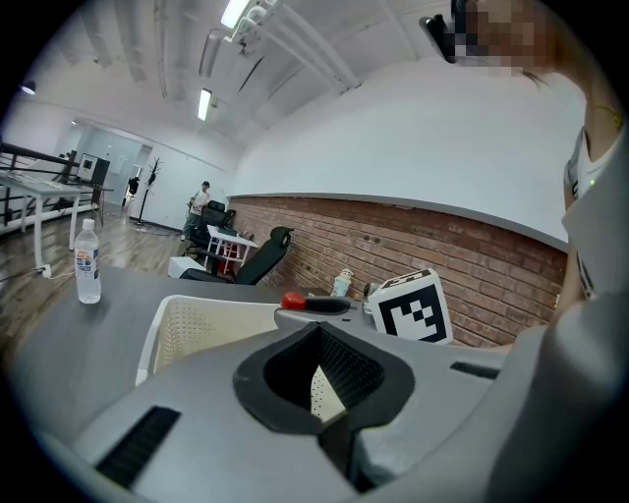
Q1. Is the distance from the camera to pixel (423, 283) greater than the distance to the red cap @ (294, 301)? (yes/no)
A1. No

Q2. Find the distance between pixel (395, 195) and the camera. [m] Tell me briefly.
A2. In this image, the depth of pixel (395, 195) is roughly 0.697 m.

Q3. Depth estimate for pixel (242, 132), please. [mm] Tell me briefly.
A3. The range from the camera to pixel (242, 132) is 3215 mm.

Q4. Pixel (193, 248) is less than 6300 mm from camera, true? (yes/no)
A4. Yes

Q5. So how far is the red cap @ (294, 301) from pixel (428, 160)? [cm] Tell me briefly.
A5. distance from the red cap @ (294, 301) to pixel (428, 160) is roughly 91.0 cm

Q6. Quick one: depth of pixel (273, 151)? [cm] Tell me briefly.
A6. Pixel (273, 151) has a depth from the camera of 205.9 cm.

